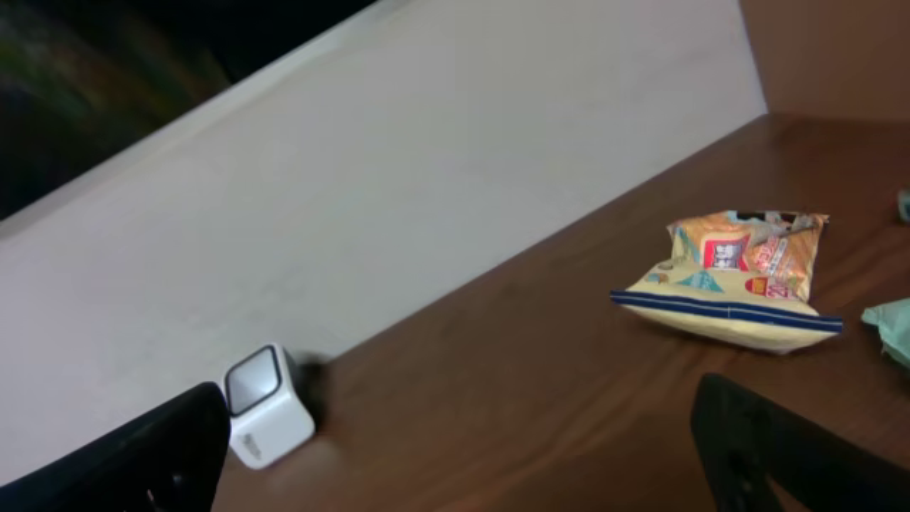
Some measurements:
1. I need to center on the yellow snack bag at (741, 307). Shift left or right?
right
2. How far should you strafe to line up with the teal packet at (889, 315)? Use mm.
right: 284
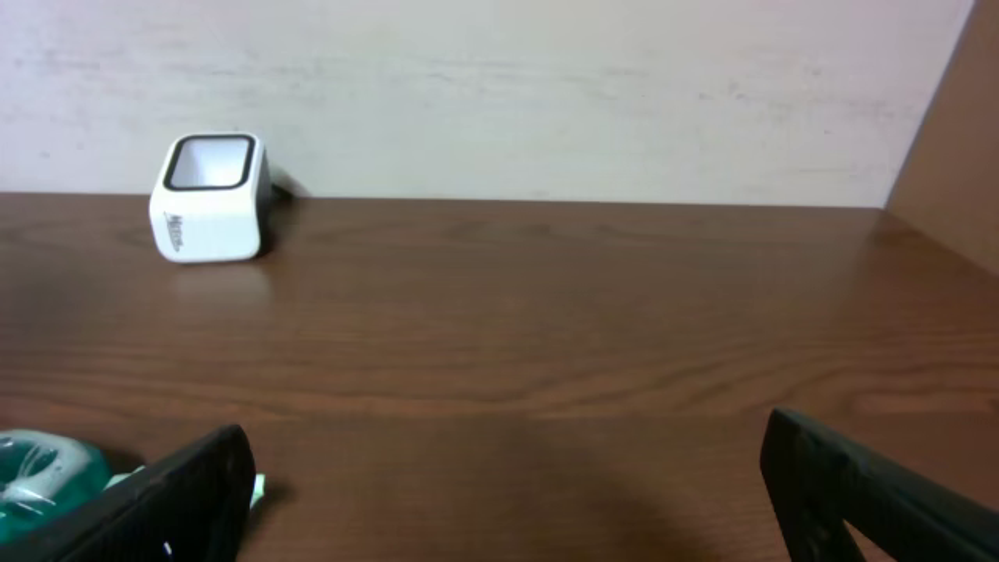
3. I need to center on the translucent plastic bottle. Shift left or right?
left
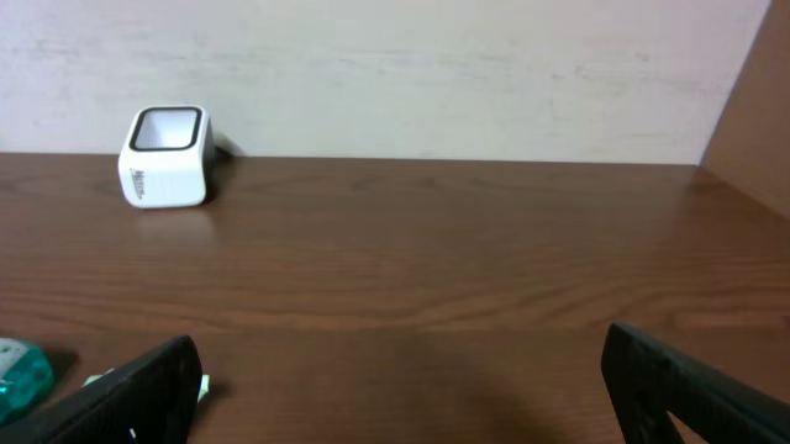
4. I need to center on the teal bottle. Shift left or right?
left
